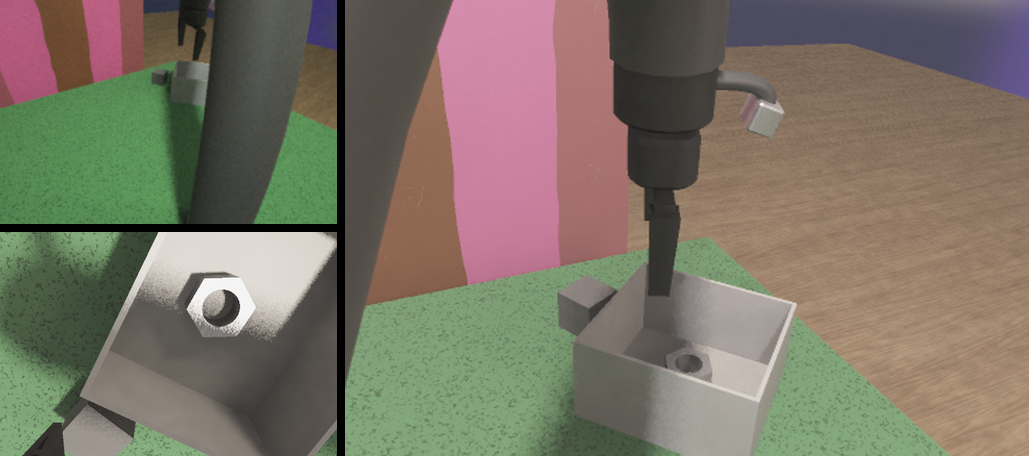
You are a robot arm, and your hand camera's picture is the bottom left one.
does the gripper's pointing line pass within 2 cm of the nut at (232, 317)
Reply YES or NO.
NO

Would a 5 cm advance of the TCP along its approach vector fall short of the nut at (232, 317)? Reply YES or NO.
YES

The block at (95, 434): still ahead of the fingertips after they advance 20 cm in the direction they face? Reply YES or NO.
NO

How far left or right should I steer the arm to line up with the block at (95, 434)? Answer in centimetres. Roughly is fine. Use a full sentence.
The sideways correction needed to align the end effector with the block at (95, 434) is 6 cm to the left.

